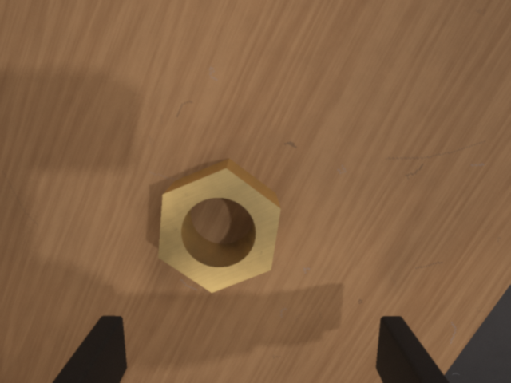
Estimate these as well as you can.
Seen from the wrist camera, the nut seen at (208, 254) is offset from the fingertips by 1.6 cm left.
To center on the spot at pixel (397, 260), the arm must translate right.
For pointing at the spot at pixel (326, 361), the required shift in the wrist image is down.
